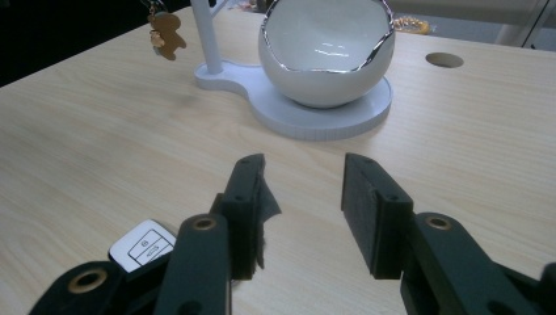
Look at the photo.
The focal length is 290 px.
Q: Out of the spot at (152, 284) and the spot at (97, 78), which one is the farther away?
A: spot at (97, 78)
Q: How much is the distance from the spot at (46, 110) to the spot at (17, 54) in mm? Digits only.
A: 323
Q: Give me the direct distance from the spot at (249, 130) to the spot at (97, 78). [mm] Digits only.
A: 276
